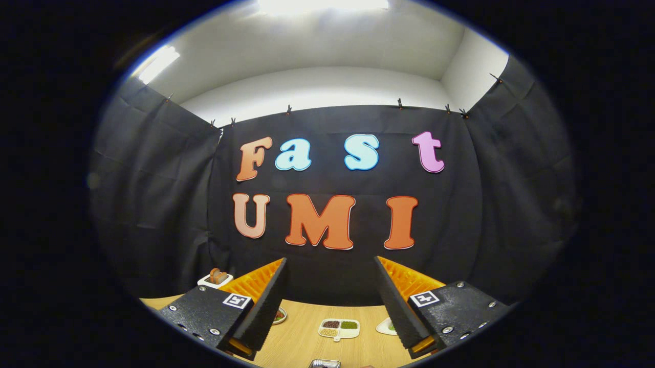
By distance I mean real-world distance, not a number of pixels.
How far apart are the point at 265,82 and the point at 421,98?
5.412 ft

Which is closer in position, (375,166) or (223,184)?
(375,166)

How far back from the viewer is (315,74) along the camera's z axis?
53.52 inches

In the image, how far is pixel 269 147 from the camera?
37.62 inches

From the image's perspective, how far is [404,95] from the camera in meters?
1.201

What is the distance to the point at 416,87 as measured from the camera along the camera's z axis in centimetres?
131.1

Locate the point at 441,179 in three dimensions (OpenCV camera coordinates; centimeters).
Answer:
(57.7, -7.0, 74.8)

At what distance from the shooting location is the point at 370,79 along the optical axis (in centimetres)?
128.4

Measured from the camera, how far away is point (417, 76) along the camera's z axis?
1407 millimetres

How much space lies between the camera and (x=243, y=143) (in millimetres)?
1010

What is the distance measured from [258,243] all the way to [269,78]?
189.9 cm

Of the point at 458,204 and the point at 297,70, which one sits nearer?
the point at 458,204

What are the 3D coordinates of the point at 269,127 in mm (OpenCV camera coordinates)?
(-413, -484, 994)

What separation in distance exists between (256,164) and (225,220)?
0.468 meters

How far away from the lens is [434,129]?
2.648ft

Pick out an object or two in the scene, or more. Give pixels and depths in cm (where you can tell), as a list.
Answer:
- pale dish [386,327]
- small bowl [279,315]
- wooden table [297,342]
- white tray [215,279]: 47.8 cm

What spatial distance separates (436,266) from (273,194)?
0.996 m
